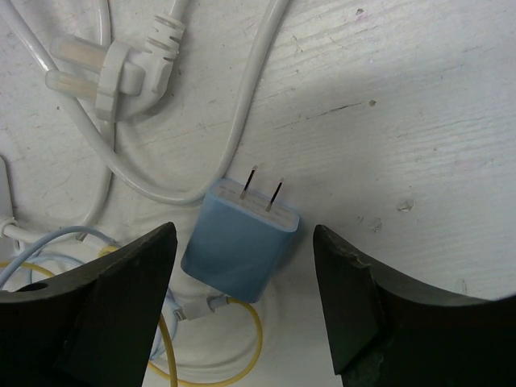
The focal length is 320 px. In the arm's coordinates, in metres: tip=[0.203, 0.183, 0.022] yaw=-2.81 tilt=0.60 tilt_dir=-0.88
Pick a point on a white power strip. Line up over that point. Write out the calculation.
White power strip: at (8, 245)
Where the gripper would land: (244, 233)
Gap right in the image ≈ -0.154 m
Gap up in the image ≈ -0.029 m
Image right, in the arm's axes = (cos(yaw), sin(yaw)) = (cos(-2.81), sin(-2.81)) = (-0.946, -0.326)
Image up, in the arm's axes = (-sin(yaw), cos(yaw)) = (0.326, -0.946)
Move = gap right × image right + gap up × image up = -0.154 × (-0.946, -0.326) + (-0.029) × (0.326, -0.946) = (0.136, 0.078) m
Goal = tip + move = (0.203, 0.183) + (0.136, 0.078) = (0.339, 0.261) m
Distance to move = √(0.136² + 0.078²) = 0.157 m
Lined up before moving (within 0.02 m)? 0.157 ≥ 0.02, so no
